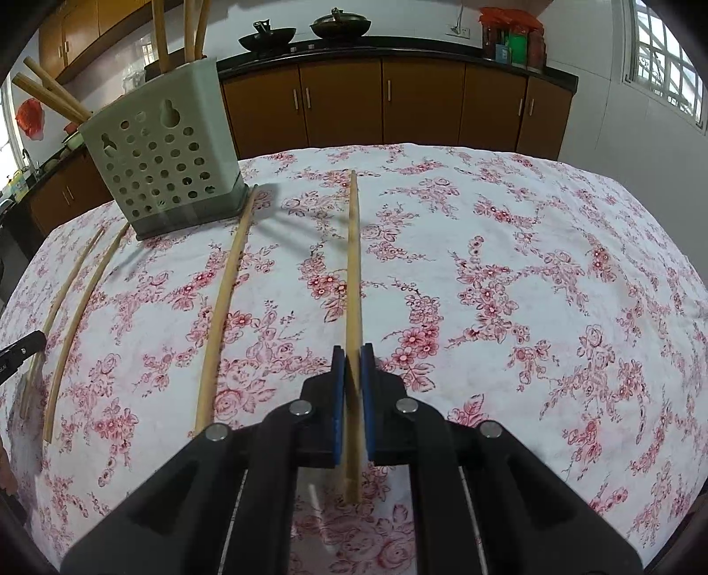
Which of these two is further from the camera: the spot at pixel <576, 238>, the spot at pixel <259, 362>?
spot at pixel <576, 238>

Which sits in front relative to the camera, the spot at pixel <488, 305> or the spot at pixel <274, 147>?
spot at pixel <488, 305>

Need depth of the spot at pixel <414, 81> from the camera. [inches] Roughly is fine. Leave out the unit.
39

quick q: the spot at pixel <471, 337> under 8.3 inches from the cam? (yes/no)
yes

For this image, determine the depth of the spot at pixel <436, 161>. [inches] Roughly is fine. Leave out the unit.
11

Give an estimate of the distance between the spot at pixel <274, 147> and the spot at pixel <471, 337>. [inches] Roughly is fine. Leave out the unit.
56

